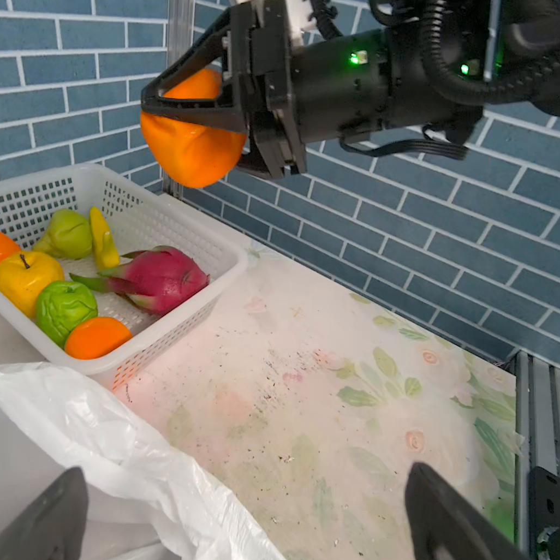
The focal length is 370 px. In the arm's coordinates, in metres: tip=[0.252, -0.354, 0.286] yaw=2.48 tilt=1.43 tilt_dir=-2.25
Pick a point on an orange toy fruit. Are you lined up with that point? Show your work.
Orange toy fruit: pixel (190, 140)
Where the gripper would land if lowered straight down: below the image
Gap right in the image ≈ -0.036 m
Gap up in the image ≈ 0.193 m
Image right, in the arm's axes = (cos(yaw), sin(yaw)) = (cos(2.48), sin(2.48)) = (-0.789, 0.614)
Image up, in the arm's axes = (-sin(yaw), cos(yaw)) = (-0.614, -0.789)
Move = gap right × image right + gap up × image up = -0.036 × (-0.789, 0.614) + 0.193 × (-0.614, -0.789) = (-0.090, -0.174) m
Goal = tip + move = (0.252, -0.354) + (-0.090, -0.174) = (0.162, -0.528) m
Length of the move = √((-0.090)² + (-0.174)²) = 0.196 m
Lined up (within 0.02 m)? 0.196 ≥ 0.02, so no
